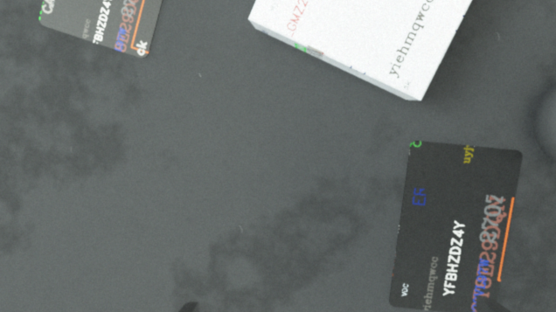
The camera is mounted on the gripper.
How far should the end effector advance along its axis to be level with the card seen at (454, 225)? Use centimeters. 10.8 cm
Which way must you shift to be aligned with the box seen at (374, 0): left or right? Right
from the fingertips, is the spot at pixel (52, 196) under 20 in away Yes
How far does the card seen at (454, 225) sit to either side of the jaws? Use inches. 2.8 in right
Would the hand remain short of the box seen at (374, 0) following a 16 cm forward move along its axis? No
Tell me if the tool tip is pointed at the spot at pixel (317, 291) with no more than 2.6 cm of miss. No
